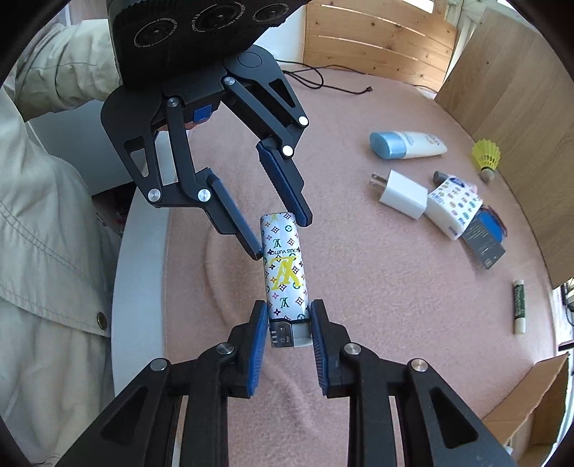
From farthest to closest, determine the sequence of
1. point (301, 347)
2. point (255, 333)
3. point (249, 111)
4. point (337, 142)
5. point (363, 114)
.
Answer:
point (363, 114), point (337, 142), point (301, 347), point (249, 111), point (255, 333)

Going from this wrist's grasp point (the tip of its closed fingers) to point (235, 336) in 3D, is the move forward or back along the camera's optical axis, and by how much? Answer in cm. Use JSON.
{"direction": "back", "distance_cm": 4.2}

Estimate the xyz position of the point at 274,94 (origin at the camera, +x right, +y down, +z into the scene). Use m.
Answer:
(-0.008, -0.098, 0.115)

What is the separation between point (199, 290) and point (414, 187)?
0.726ft

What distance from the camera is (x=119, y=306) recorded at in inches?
5.90

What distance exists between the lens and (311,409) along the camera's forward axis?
0.124 metres

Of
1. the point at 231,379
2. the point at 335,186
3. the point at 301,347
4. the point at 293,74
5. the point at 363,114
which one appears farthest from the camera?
the point at 293,74

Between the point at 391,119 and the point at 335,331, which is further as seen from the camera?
the point at 391,119

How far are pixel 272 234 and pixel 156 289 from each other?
0.372ft

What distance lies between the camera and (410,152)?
22.9 centimetres

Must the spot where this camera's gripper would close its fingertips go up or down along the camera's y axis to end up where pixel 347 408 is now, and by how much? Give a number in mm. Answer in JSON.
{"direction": "down", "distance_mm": 77}

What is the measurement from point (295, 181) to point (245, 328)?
0.087 metres

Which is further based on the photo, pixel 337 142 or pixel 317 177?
pixel 337 142

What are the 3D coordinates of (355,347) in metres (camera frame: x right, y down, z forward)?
(0.026, 0.038, 0.077)

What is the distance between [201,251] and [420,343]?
0.199 metres

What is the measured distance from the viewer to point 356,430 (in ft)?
0.141

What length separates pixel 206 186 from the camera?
0.359 ft

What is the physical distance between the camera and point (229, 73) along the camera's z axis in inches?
4.01

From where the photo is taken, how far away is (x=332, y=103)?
1.008ft

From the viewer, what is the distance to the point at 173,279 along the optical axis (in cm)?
16.5

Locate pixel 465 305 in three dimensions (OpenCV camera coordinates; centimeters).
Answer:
(17.2, 5.5, 15.9)

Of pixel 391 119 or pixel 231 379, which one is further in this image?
pixel 391 119

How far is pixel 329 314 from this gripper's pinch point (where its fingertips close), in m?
0.042

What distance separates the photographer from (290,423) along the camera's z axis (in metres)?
0.118

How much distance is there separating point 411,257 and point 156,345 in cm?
23.1

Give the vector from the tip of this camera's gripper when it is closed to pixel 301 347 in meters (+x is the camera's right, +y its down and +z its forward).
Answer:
(0.008, 0.033, 0.016)

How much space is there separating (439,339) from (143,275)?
264 millimetres
